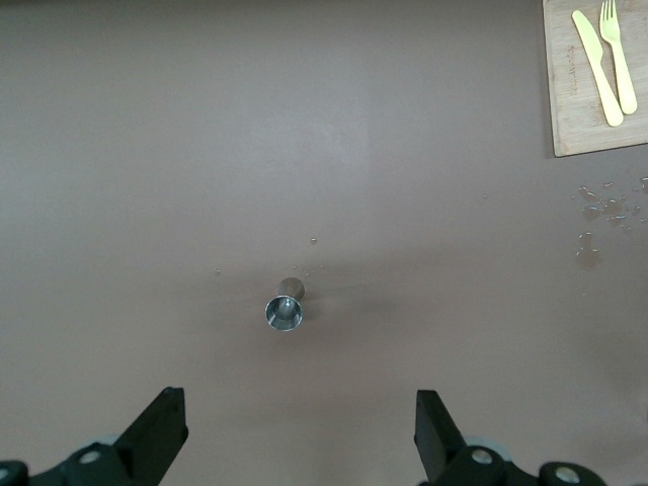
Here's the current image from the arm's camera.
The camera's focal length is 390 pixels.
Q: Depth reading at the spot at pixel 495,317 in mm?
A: about 632 millimetres
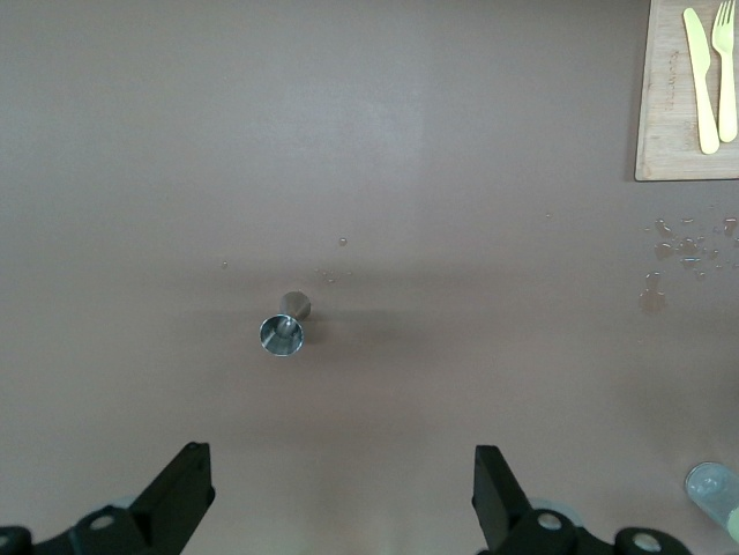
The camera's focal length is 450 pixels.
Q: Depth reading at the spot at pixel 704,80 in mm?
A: about 536 millimetres
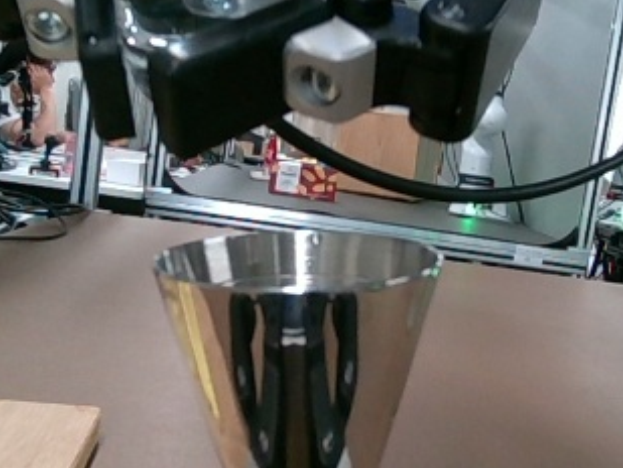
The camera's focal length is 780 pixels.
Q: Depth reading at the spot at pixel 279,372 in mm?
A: about 109 millimetres
